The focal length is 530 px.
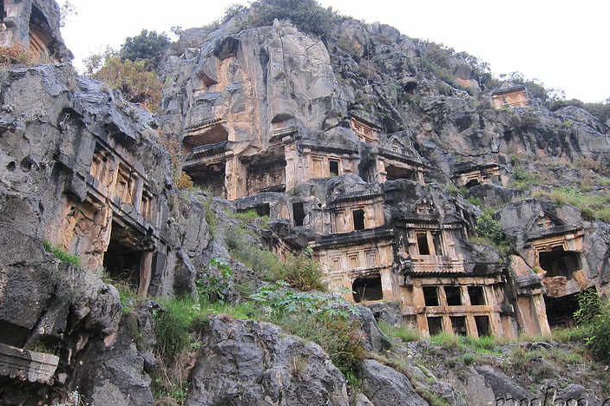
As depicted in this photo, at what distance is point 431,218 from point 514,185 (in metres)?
15.5

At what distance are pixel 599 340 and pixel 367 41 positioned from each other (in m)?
41.5

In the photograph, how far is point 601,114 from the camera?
56.3 meters

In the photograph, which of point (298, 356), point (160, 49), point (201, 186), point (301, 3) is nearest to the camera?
point (298, 356)

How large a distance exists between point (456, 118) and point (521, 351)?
98.6ft

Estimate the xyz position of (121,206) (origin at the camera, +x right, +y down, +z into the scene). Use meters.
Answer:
(-4.36, 0.09, 12.58)

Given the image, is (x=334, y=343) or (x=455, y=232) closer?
(x=334, y=343)

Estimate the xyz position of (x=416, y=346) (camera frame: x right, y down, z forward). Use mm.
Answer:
(3779, 4844, 17941)

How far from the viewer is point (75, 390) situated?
7.82 m

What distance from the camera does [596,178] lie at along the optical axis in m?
42.6

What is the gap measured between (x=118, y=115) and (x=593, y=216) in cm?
2512

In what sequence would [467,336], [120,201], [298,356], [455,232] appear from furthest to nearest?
1. [455,232]
2. [467,336]
3. [120,201]
4. [298,356]

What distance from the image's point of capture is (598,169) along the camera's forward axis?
44074mm

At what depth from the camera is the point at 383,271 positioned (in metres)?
25.7

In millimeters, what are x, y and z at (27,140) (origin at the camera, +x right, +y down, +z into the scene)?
(-5059, -1131, 9591)

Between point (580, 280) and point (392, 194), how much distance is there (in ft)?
33.2

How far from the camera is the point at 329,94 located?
36202mm

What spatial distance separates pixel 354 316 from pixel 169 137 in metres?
24.8

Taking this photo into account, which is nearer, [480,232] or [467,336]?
[467,336]

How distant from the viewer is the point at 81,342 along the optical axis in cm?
819

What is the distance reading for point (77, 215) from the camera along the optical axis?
36.9 ft

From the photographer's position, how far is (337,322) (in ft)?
37.9
